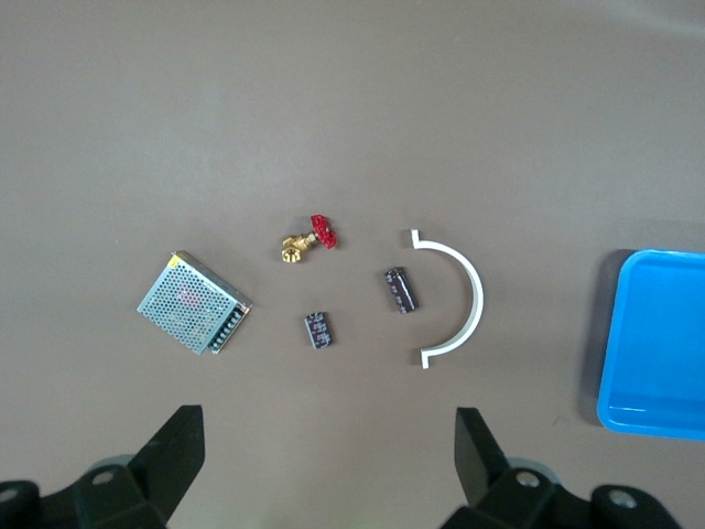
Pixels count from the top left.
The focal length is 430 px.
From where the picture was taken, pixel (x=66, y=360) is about 64.8 cm away.
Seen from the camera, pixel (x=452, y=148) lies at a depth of 59.5 cm.
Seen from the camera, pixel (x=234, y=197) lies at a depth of 61.2 cm.
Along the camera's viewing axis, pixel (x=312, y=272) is 62.2 cm out.
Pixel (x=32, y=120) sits 60.6 cm from the camera.
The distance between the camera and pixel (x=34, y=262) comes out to 63.1 cm.
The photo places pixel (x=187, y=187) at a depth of 61.2 cm.
